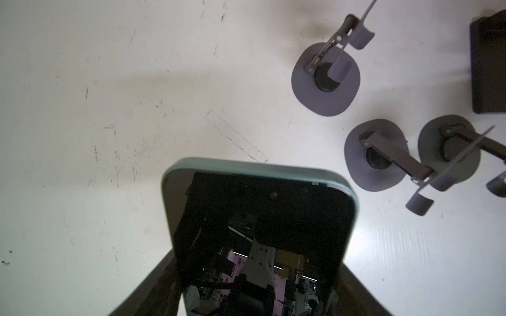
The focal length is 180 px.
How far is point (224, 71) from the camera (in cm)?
21.6
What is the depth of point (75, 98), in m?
0.208
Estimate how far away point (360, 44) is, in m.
0.170
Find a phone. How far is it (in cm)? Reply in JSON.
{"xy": [259, 259], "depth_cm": 7.5}
